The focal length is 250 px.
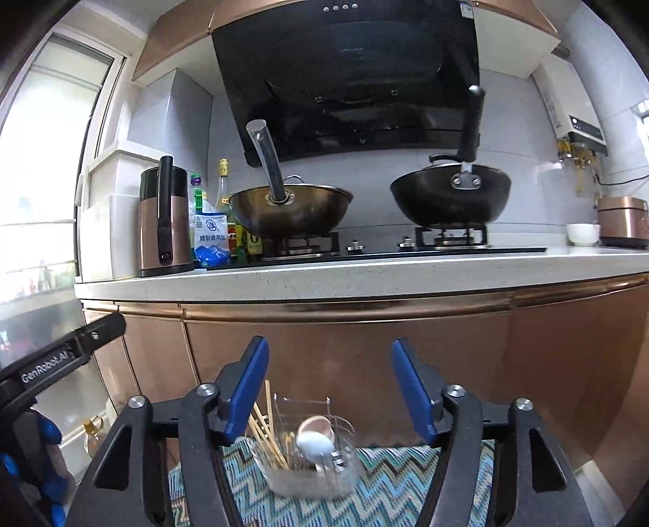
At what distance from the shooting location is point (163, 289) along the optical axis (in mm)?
402

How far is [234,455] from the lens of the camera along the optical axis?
0.36 meters

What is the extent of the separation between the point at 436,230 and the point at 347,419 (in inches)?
20.32

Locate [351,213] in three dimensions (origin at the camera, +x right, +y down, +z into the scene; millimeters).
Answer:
(79, -232, 906)

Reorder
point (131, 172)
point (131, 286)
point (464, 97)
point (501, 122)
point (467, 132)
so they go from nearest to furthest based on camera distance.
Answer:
1. point (467, 132)
2. point (131, 286)
3. point (131, 172)
4. point (464, 97)
5. point (501, 122)

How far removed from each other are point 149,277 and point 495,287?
2.221 ft

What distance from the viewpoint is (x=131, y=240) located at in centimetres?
48.7

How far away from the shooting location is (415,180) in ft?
1.62

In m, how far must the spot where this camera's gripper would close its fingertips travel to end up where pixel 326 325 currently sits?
0.23

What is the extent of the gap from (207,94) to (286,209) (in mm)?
954

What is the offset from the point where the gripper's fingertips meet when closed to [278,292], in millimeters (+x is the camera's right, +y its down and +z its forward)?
(-76, -13, 231)

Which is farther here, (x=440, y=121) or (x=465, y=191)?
(x=440, y=121)

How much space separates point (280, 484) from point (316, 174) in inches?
37.25

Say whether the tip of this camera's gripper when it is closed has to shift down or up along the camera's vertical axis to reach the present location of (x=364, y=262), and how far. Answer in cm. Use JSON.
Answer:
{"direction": "up", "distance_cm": 5.7}

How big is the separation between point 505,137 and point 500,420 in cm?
115.4

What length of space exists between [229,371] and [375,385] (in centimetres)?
32.8

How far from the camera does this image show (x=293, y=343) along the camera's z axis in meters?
0.38

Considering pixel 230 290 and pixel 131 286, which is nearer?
pixel 230 290

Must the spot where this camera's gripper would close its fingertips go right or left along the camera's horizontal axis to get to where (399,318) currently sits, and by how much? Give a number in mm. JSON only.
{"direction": "right", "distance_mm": 98}

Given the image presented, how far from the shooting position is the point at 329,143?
0.82 m

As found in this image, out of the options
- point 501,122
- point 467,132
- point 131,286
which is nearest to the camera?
point 467,132

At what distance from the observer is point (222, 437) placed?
62 mm

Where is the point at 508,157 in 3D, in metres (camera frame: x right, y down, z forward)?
(0.739, -0.492, 0.755)

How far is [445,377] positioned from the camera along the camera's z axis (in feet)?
1.14

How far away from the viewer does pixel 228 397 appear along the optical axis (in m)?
0.07

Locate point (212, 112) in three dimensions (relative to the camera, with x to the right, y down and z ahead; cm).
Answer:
(-57.9, -80.8, 93.7)

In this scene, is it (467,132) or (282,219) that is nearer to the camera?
(467,132)
